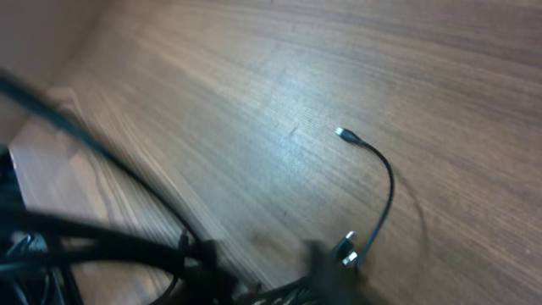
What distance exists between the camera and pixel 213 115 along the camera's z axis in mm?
379

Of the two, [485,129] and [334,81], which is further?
[334,81]

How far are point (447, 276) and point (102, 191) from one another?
1.547 ft

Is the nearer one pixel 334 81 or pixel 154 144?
pixel 334 81

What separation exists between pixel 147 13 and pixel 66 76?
28.7cm

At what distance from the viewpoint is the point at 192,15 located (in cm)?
49.7

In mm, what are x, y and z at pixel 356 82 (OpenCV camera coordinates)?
(94, -74, 293)

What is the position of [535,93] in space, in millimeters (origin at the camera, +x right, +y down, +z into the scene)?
(211, -46, 215)

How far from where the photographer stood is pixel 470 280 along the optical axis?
19.5 cm

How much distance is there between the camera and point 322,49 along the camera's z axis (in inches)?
13.01

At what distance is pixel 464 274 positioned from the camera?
0.648ft

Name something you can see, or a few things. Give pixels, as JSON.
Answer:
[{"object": "loose cord", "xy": [391, 184]}]

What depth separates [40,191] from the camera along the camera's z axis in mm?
545

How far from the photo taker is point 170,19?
0.530m

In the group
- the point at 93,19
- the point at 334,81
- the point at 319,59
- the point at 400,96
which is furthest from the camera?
the point at 93,19

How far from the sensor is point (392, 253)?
0.223 m

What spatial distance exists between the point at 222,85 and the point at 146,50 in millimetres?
245

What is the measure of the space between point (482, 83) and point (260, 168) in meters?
0.223
